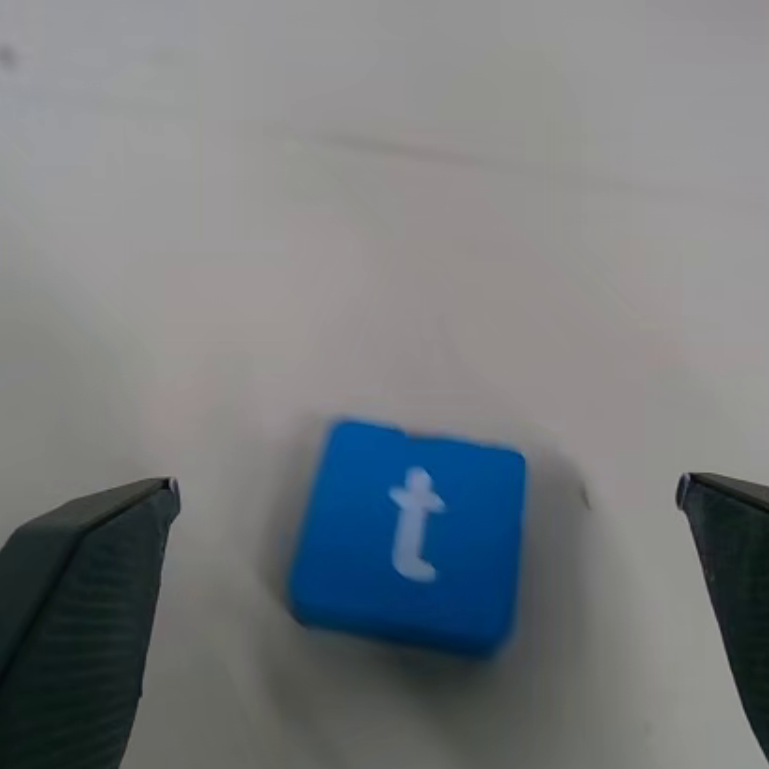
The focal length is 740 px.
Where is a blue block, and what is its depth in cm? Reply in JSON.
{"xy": [411, 533], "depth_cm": 10.5}
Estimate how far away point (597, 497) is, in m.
0.12
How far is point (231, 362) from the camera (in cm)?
13.0
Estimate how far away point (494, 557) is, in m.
0.10
